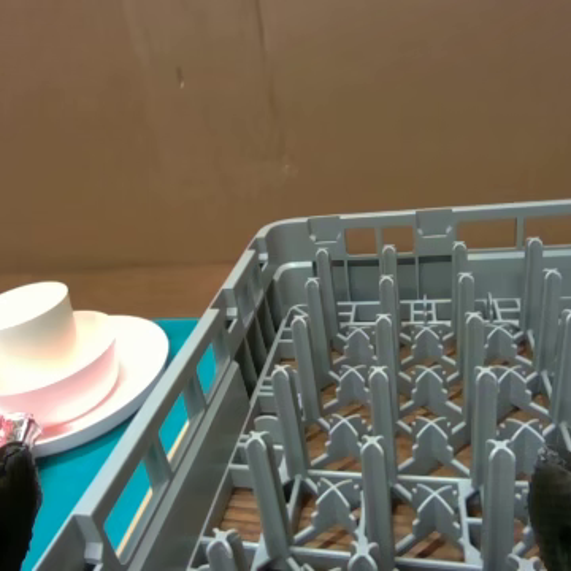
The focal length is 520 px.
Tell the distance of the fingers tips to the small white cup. 339 millimeters
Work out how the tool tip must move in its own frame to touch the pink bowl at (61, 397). 165 millimeters left; 164 millimeters down; 238 millimeters forward
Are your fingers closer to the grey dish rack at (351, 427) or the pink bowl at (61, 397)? The grey dish rack
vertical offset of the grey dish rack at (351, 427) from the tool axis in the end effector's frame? 139 millimeters down
